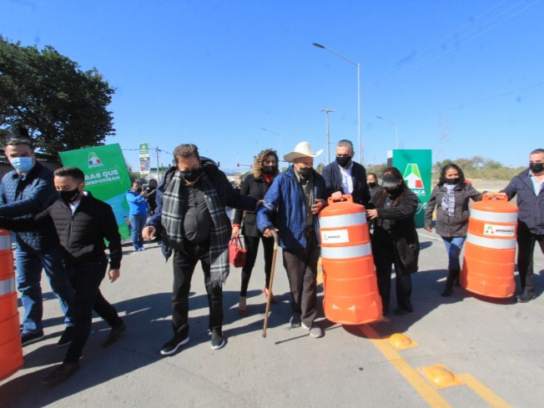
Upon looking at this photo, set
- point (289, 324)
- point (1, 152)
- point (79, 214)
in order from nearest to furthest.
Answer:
1. point (79, 214)
2. point (289, 324)
3. point (1, 152)

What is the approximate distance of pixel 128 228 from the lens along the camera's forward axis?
9397mm

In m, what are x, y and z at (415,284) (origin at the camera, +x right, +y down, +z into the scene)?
(2.22, 1.23, 4.90)

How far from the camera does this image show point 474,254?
400 centimetres

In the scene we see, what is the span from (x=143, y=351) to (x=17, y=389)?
974mm

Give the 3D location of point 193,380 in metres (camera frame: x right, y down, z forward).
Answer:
(-0.65, 1.46, 2.71)

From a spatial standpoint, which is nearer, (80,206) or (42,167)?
(80,206)

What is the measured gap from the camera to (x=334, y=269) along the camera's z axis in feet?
10.3

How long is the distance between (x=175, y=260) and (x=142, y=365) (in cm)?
97

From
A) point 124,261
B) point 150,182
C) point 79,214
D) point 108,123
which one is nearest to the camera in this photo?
point 79,214

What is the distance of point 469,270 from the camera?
406 centimetres

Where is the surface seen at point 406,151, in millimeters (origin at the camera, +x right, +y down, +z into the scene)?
(4190, -1632, 9911)

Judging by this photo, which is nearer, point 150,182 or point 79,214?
point 79,214

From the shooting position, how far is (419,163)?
10.0 meters

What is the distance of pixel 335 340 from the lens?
10.7 ft

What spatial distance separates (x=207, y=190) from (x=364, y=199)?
2.02 meters

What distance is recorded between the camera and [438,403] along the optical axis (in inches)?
88.9

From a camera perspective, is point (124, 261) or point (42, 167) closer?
point (42, 167)

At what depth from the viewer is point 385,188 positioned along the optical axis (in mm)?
3792

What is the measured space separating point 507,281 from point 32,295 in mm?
5452

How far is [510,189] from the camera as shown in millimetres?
4464

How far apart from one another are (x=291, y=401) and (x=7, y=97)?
32.1 m

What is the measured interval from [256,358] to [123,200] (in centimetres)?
745
